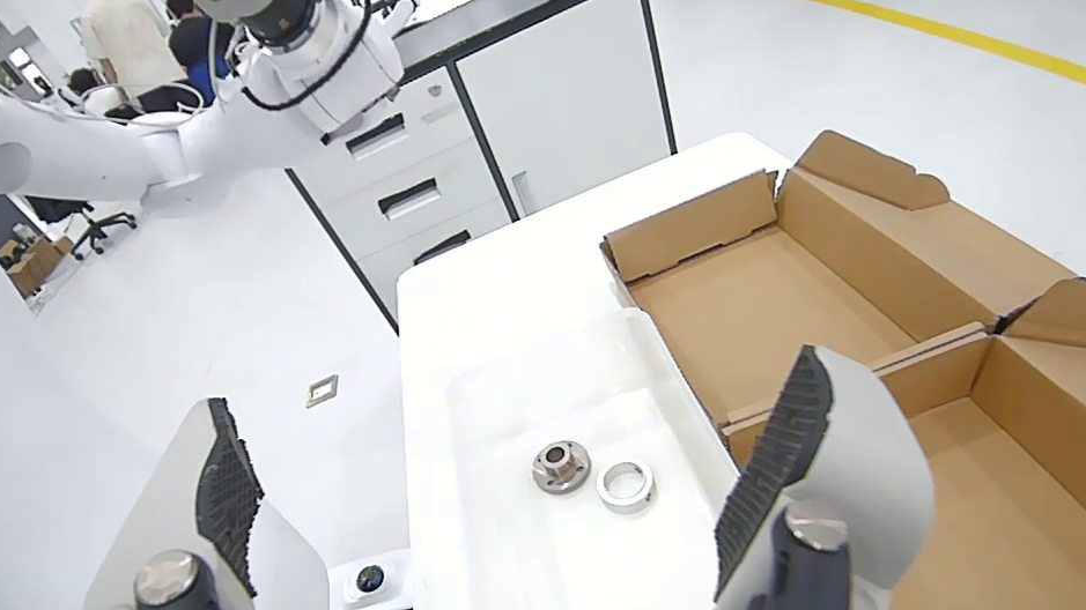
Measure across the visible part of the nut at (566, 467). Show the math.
Actual size ≈ 5.5 cm
Edges: (532, 467), (590, 467)
Size in pixels = 590 - 532 = 58 px
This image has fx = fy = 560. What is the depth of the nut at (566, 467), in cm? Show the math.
Distance = focal length * actual size / size in pixels = 560 * 5.5 / 58 = 53.1 cm
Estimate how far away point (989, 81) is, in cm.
183.7
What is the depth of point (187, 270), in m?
3.392
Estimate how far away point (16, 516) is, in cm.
35.7
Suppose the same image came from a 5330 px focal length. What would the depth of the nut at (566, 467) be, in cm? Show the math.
Distance = focal length * actual size / size in pixels = 5330 * 5.5 / 58 = 505.4 cm
